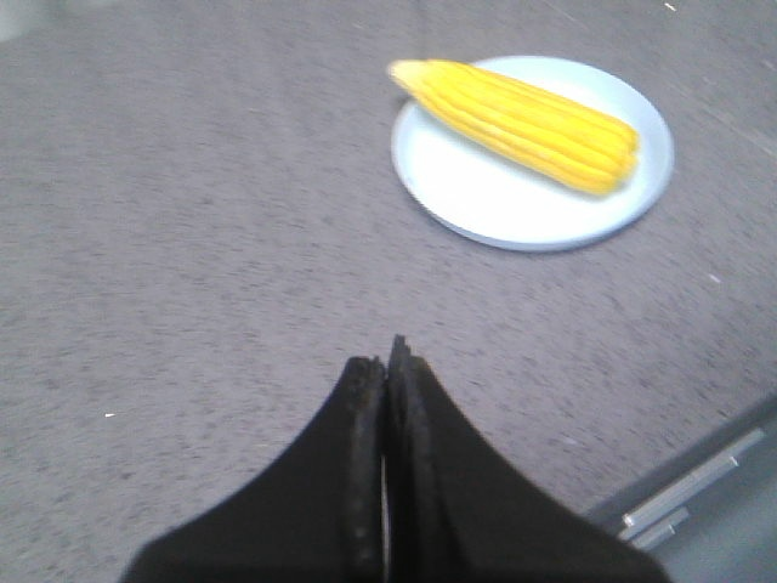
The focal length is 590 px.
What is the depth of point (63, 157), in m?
0.479
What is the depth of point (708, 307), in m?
0.339
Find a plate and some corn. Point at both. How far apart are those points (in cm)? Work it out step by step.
Plate: at (494, 201), depth ≈ 39.8 cm
Corn: at (580, 146), depth ≈ 37.1 cm
Difference across the image ≈ 5.7 cm
Depth difference = 39.8 - 37.1 = 2.7 cm
Straight-line distance = sqrt(difference across the image^2 + depth difference^2) = sqrt(5.7^2 + 2.7^2) = 6.3 cm
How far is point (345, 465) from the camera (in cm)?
7.8
